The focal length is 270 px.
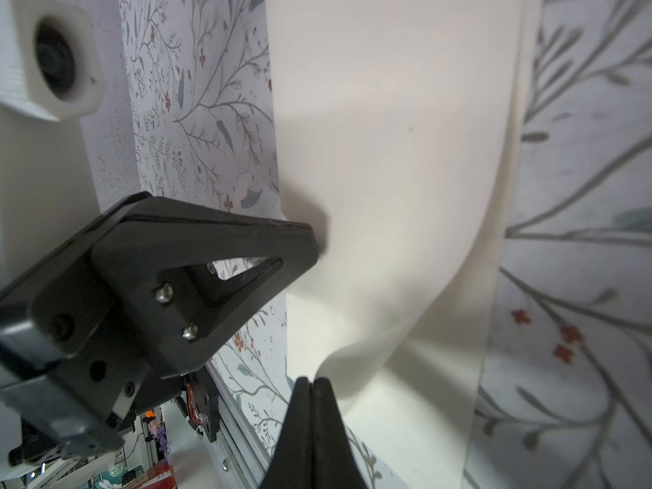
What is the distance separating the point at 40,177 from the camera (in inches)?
3.58

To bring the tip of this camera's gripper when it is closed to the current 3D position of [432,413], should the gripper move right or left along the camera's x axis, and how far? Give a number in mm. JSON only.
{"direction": "right", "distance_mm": 42}

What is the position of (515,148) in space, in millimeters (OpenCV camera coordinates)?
(45, -22, 67)

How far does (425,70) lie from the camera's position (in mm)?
76

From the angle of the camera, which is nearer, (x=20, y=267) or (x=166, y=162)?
(x=20, y=267)

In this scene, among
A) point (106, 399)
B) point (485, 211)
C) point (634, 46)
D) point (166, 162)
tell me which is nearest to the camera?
point (634, 46)

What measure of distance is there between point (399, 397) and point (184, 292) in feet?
0.317

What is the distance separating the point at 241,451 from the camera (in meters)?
0.254

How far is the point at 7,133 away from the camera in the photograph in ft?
0.255

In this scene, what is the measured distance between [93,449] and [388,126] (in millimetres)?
146

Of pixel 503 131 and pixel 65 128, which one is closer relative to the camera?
pixel 503 131

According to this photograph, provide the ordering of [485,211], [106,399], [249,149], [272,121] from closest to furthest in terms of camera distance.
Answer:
[485,211]
[106,399]
[272,121]
[249,149]

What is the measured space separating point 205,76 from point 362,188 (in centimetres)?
17.2

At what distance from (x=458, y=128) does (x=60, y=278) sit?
0.403 feet

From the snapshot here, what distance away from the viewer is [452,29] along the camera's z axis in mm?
70

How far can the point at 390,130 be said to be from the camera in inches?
3.41

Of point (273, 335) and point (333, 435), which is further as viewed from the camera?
point (273, 335)

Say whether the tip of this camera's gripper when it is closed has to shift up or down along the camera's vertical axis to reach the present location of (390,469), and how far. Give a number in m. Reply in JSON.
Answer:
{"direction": "down", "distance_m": 0.039}

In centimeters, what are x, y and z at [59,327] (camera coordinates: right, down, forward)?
(-7.9, 2.3, 7.8)

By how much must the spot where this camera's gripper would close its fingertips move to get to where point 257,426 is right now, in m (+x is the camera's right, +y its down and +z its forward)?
(-0.050, 0.087, 0.122)

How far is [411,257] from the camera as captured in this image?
9.2cm

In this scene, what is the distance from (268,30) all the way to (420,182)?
10.9 centimetres

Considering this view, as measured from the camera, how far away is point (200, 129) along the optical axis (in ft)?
0.717

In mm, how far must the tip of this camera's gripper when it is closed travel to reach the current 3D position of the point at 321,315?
42

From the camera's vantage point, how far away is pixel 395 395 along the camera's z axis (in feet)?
0.355

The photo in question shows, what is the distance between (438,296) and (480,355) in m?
0.019

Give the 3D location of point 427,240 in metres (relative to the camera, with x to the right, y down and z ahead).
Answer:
(0.031, -0.001, 0.086)
